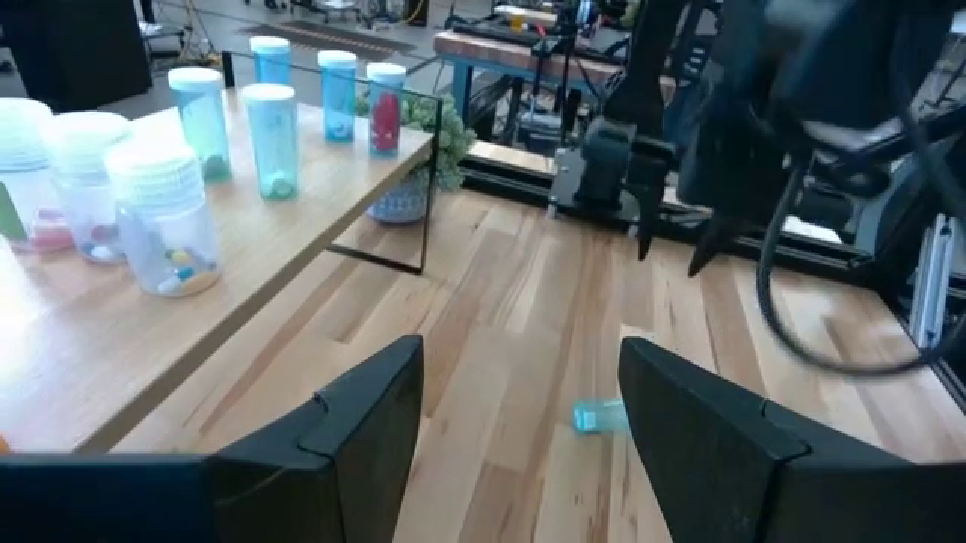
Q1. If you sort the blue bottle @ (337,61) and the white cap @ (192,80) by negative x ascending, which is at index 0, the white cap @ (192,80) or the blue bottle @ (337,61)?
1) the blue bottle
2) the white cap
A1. 1

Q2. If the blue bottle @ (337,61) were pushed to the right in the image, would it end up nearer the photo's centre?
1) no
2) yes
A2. 2

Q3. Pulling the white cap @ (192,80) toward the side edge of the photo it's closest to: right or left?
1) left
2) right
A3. 1

